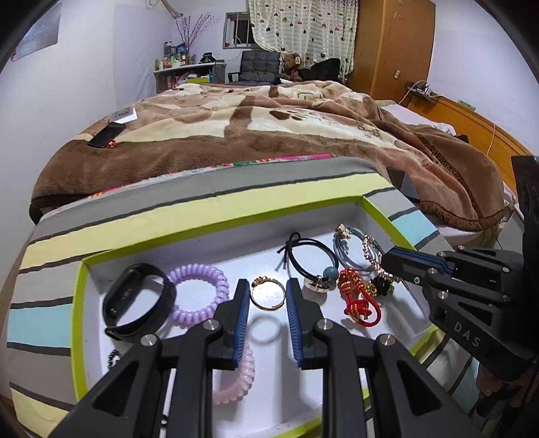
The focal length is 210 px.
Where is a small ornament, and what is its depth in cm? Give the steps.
Location: (268, 292)
Edge pixels: (268, 277), (268, 311)
Span in pixels = 311 - 277 = 34 px
True span ~ 2.2 cm
Depth = focal length * true span / span in pixels = 210 * 2.2 / 34 = 13.6 cm
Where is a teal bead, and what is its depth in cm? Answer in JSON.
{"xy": [330, 274], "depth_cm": 15.7}
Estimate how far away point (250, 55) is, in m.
1.694
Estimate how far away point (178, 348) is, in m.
0.069
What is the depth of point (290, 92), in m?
0.987
